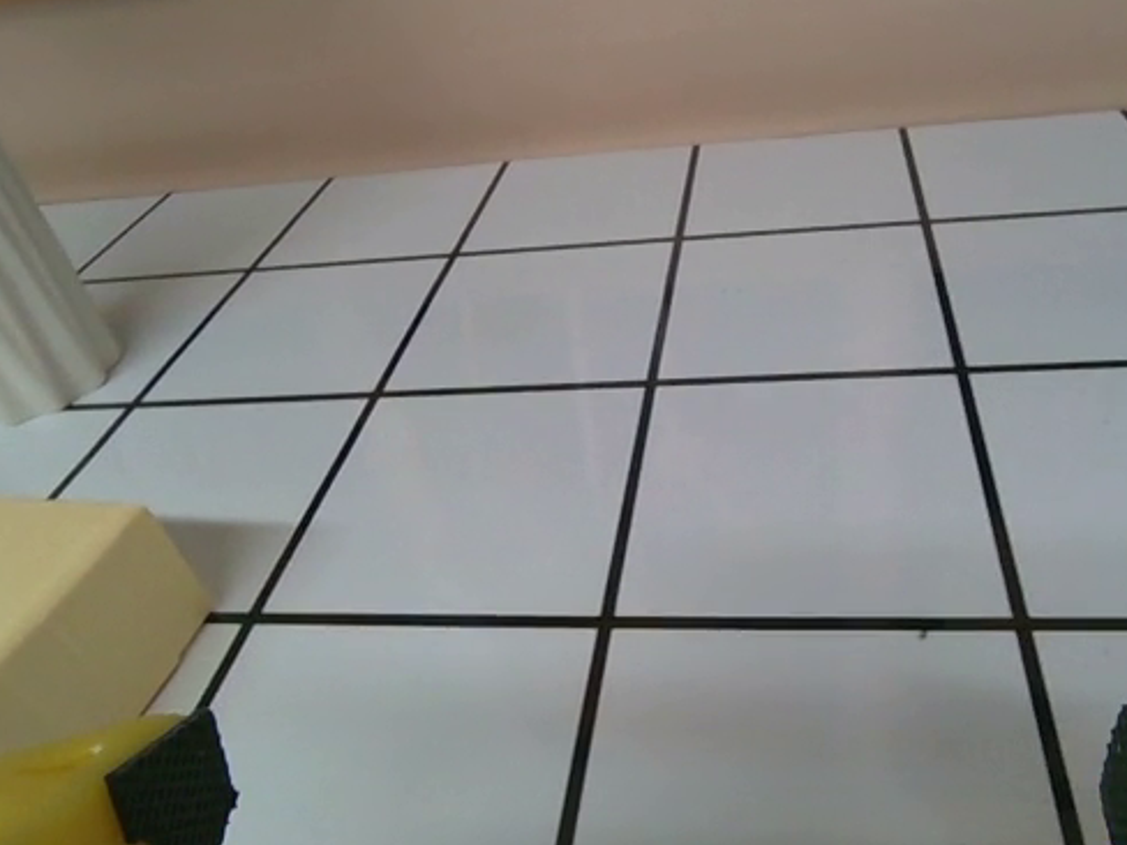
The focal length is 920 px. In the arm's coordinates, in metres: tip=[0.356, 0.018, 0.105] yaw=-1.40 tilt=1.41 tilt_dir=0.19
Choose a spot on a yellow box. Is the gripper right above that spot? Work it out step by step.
Yellow box: at (21, 610)
Spot straight below the gripper: below the image
Gap right in the image ~ -0.151 m
Gap up in the image ~ 0.085 m
Image right, in the arm's axes = (cos(yaw), sin(yaw)) = (cos(-1.40), sin(-1.40)) = (0.170, -0.985)
Image up, in the arm's axes = (-sin(yaw), cos(yaw)) = (0.985, 0.170)
Move = gap right * image right + gap up * image up = -0.151 * (0.170, -0.985) + 0.085 * (0.985, 0.170) = (0.058, 0.163) m
Target = tip + move = (0.356, 0.018) + (0.058, 0.163) = (0.414, 0.181) m
Length of the move = sqrt(0.058**2 + 0.163**2) = 0.173 m
Lined up (within 0.02 m)? 0.173 >= 0.02, so no
